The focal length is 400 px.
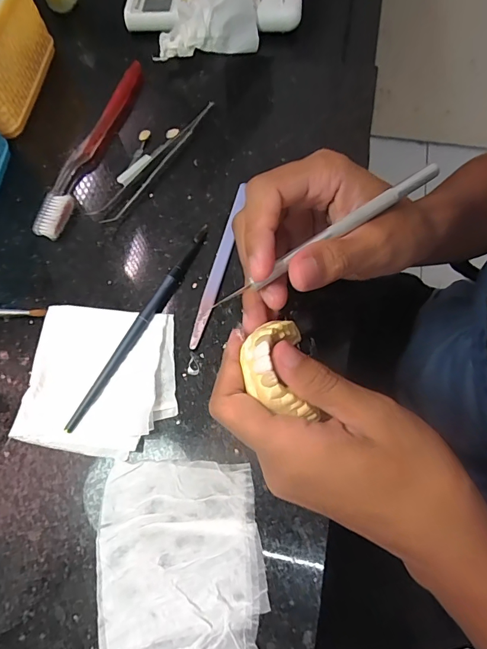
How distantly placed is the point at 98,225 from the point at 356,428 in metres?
0.242

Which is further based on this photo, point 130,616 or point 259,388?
point 130,616

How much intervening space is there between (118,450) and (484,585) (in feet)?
0.650

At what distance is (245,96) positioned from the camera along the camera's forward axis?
0.351m

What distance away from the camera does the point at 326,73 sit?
1.177ft

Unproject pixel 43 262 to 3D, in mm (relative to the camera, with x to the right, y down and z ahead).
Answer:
(-151, -47, 299)

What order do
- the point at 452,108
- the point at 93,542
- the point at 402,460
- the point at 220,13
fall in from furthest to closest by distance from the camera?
the point at 452,108 → the point at 220,13 → the point at 93,542 → the point at 402,460

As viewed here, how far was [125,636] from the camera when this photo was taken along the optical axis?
210mm

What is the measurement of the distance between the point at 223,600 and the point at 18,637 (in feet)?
0.366

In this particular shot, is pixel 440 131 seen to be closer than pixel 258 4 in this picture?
No

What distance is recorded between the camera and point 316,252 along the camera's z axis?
7.13 inches

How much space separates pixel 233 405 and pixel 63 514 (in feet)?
0.439

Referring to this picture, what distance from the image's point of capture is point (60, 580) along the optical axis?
221 mm

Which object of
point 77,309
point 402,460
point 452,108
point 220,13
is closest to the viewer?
point 402,460

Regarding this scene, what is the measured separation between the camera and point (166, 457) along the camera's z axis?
9.56 inches

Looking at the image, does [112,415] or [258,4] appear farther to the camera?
[258,4]

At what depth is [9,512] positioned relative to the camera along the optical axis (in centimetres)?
23.5

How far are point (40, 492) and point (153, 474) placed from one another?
6.9 cm

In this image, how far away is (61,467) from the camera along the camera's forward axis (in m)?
0.244

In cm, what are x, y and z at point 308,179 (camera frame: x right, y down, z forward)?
(3.2, -7.1, 19.5)

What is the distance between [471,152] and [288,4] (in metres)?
1.109

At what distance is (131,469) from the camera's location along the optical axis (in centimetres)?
24.0

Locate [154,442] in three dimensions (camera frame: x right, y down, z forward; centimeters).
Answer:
(-5.5, 7.3, 24.6)
